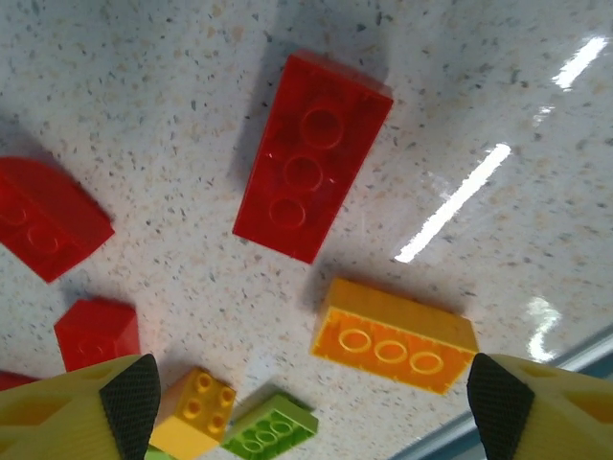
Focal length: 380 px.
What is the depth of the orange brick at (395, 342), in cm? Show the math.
True size ≈ 3.6 cm
Opposite edges: (385, 377), (409, 299)
Size in the image = √((409 - 385)² + (377 - 299)²) = 82 px
Depth = focal length × true size / size in the image = 380 × 3.6 / 82 = 16.7 cm
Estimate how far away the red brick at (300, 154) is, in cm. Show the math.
True size ≈ 3.2 cm
Opposite edges: (261, 139), (356, 176)
Size in the image = √((356 - 261)² + (176 - 139)²) = 102 px
Depth = focal length × true size / size in the image = 380 × 3.2 / 102 = 11.9 cm
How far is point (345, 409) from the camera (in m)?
0.221
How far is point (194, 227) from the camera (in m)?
0.165
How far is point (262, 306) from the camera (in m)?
0.184
